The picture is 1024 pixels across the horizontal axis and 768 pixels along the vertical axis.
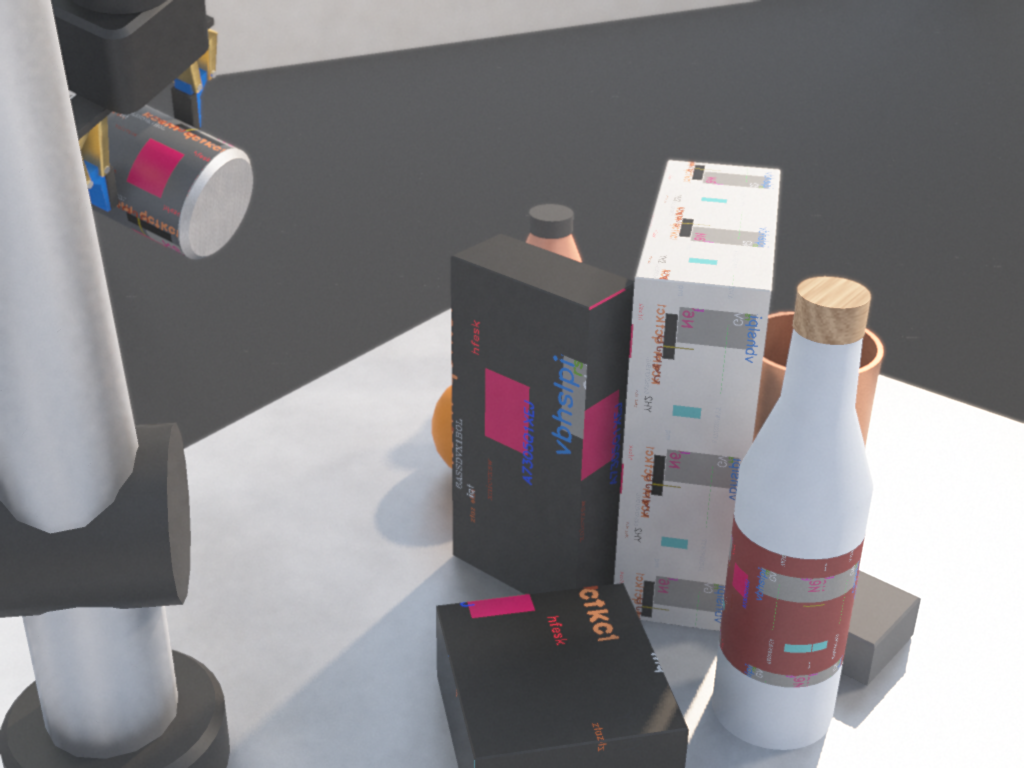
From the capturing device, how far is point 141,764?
58.8cm

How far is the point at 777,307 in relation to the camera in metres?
2.48

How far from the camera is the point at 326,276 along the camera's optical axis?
2.57 meters

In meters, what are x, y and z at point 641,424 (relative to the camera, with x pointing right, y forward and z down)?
(0.065, 0.670, 0.020)

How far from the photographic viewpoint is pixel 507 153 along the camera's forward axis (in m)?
3.17

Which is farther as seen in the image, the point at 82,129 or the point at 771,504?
the point at 82,129

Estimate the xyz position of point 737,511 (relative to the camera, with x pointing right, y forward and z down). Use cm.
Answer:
(10.3, 61.2, 5.8)

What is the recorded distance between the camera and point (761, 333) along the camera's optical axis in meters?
0.63

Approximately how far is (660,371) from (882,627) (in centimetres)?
17.9

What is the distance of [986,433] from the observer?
2.969 feet

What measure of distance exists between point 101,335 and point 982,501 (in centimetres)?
57.0

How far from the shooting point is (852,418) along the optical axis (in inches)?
22.81

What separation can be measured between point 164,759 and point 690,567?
28.1 centimetres

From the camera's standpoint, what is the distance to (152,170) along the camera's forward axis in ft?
2.63

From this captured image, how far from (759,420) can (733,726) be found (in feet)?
0.78

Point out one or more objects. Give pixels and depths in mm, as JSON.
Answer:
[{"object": "box", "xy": [693, 385], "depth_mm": 653}, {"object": "can", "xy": [176, 182], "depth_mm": 797}]

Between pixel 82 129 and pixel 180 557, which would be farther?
pixel 82 129
